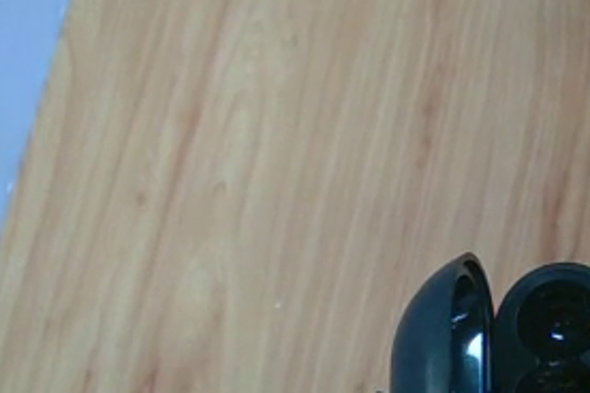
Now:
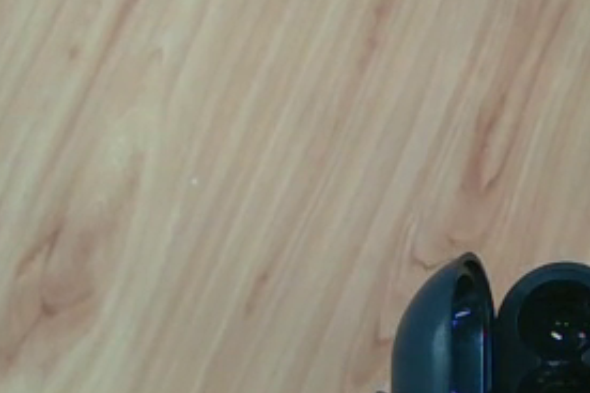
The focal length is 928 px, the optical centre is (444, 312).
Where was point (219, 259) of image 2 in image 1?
[314, 378]
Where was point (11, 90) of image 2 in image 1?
[88, 243]
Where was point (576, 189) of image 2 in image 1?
out of view
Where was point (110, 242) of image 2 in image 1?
[206, 376]
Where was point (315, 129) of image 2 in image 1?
[385, 236]
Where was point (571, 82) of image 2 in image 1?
out of view
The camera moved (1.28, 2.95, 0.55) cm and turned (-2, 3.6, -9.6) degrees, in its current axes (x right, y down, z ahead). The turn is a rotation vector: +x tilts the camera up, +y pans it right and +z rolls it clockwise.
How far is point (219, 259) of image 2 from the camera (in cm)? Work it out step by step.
Match in image 1: (314, 378)
Lens distortion: small
Corrected for the turn = (314, 378) rotated by (2, -3.6, 9.6) degrees = (248, 318)
Shift in y = 318 - 259 = 59 px
Pixels from centre = 318 - 312 = 6 px
Depth = (focal length * move down - pixels from centre * move ahead) / shift = (928 * 2.95 - 6 * 0.55) / 59 = (2737.6 - 3.3) / 59 = 2734.3 / 59 = 46.3 cm
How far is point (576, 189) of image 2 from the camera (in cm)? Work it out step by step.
Match in image 1: out of view, so can't triangulate
Depth ~ 41.6 cm
